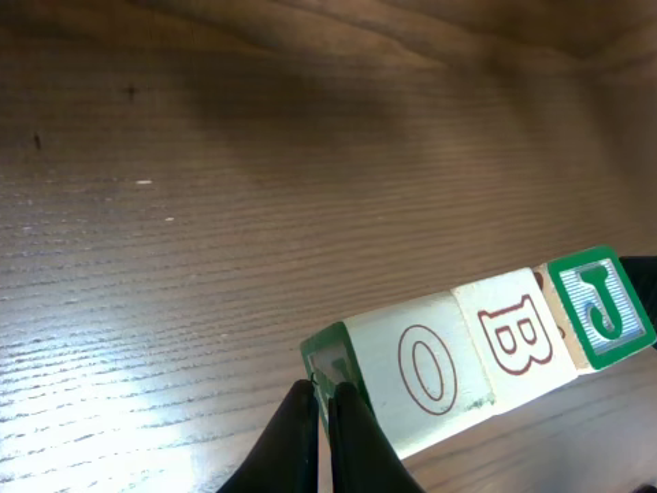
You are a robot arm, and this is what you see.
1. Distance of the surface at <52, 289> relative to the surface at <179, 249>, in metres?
approx. 0.050 m
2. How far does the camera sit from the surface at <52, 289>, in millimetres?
approx. 169 mm
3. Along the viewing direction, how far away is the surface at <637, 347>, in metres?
approx. 0.112 m
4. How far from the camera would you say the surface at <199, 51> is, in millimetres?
approx. 182 mm
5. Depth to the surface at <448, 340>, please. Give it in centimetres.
approx. 9.5 cm
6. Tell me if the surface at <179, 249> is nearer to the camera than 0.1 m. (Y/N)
N
